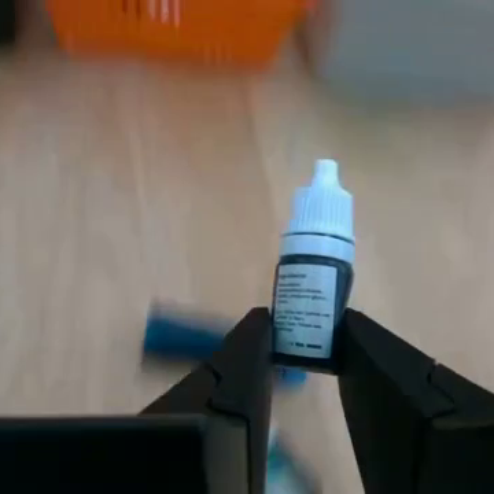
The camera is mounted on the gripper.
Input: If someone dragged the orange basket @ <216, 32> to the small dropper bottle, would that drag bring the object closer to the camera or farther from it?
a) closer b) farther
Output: a) closer
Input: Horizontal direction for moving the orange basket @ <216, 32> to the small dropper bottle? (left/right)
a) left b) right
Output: b) right
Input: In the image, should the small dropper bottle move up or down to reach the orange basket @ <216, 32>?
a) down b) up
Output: b) up
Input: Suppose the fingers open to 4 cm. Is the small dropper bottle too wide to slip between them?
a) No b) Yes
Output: a) No
